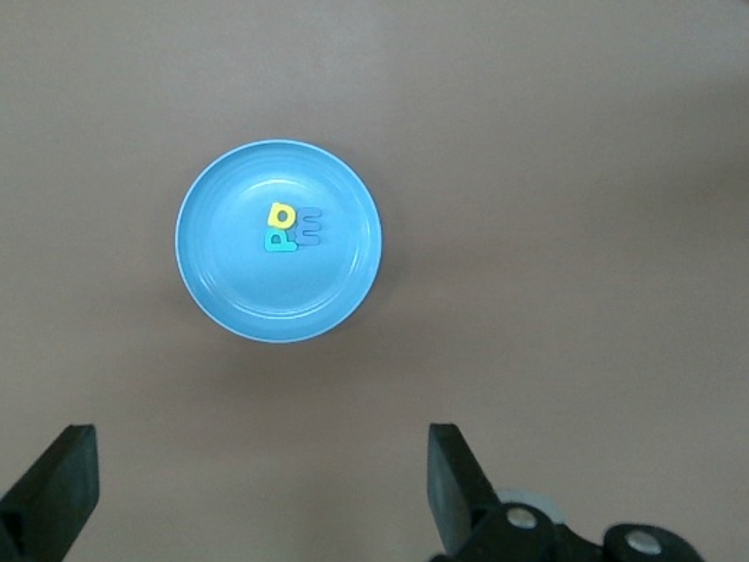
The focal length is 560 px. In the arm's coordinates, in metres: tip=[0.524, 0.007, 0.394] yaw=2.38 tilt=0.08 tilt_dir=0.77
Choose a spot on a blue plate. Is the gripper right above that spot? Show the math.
Blue plate: pixel (277, 225)
Spot straight below the gripper: (291, 221)
Gap right in the image: about -0.014 m
Gap up in the image: about -0.003 m
Image right, in the arm's axes = (cos(yaw), sin(yaw)) = (cos(2.38), sin(2.38)) = (-0.724, 0.690)
Image up, in the arm's axes = (-sin(yaw), cos(yaw)) = (-0.690, -0.724)
Move = gap right * image right + gap up * image up = -0.014 * (-0.724, 0.690) + (-0.003) * (-0.690, -0.724) = (0.012, -0.007) m
New position = tip + move = (0.524, 0.007) + (0.012, -0.007) = (0.536, 0.000) m
Distance to move = sqrt(0.012^2 + (-0.007)^2) = 0.014 m
Lined up (within 0.02 m)? 0.014 < 0.02, so yes
